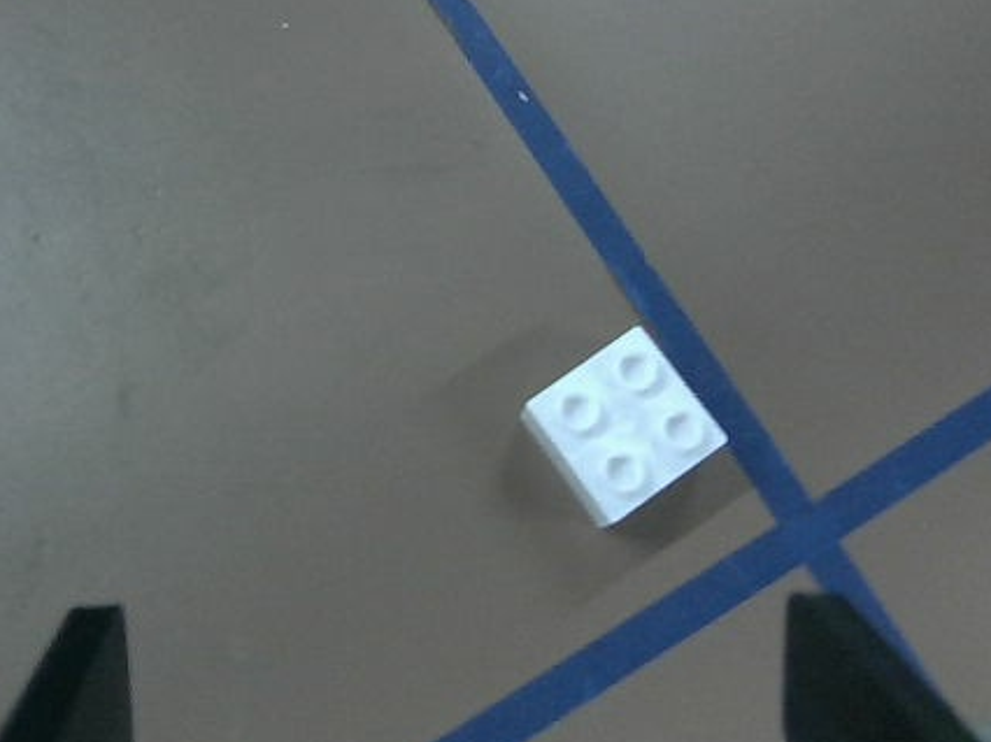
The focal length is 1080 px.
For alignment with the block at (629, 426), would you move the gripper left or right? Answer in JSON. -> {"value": "right"}
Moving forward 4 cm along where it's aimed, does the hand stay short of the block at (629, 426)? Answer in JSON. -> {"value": true}
